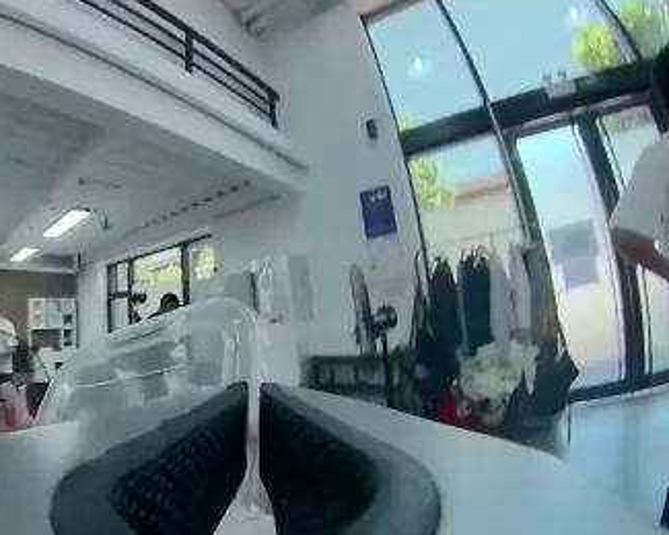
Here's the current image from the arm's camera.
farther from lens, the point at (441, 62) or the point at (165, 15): The point at (441, 62).
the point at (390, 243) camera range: 301 centimeters.
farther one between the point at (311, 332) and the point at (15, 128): The point at (311, 332).
